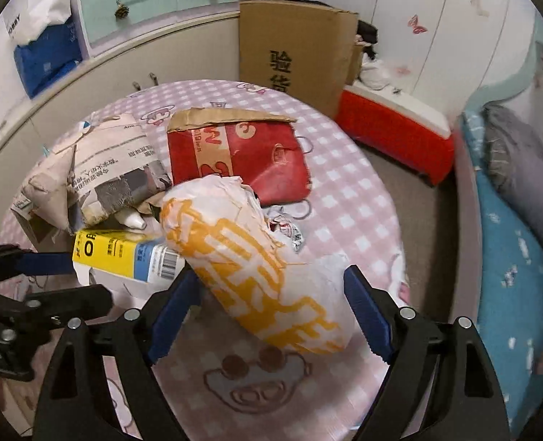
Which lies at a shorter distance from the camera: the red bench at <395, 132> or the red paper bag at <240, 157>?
red paper bag
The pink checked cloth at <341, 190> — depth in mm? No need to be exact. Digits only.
202
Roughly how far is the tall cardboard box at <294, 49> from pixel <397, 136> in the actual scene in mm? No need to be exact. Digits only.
762
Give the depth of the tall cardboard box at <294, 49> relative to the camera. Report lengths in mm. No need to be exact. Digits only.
688
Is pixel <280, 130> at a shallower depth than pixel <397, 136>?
Yes
